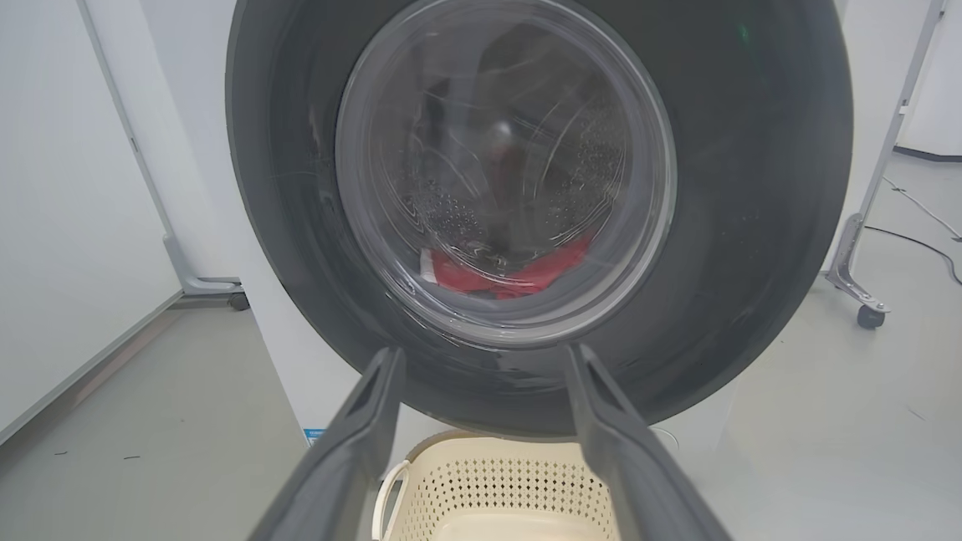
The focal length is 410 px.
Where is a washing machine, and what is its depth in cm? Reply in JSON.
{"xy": [541, 165], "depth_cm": 43.0}
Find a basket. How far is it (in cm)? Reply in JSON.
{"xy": [497, 524], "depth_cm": 56.1}
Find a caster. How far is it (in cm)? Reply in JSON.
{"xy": [868, 317], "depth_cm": 89.3}
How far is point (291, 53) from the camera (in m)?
0.34
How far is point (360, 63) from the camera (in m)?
0.36
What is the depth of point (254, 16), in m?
0.33
